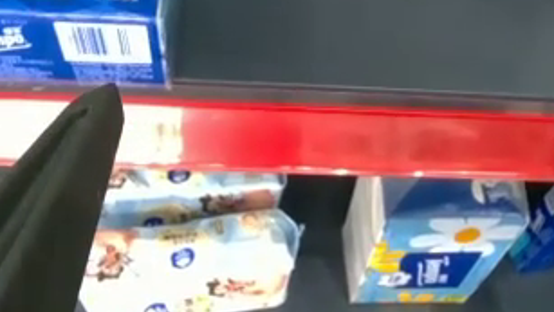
Between the shelf lip at (329, 136) and the spot at pixel (486, 302), the nearer to the camera turns out to be the shelf lip at (329, 136).
In this image, the depth of the spot at pixel (520, 55) is roughly thirty-two centimetres.
Between the spot at pixel (18, 17) and the spot at pixel (286, 199), the one that comes first in depth is the spot at pixel (18, 17).
Seen from the camera, the spot at pixel (313, 73) lies at a depth of thirty centimetres.
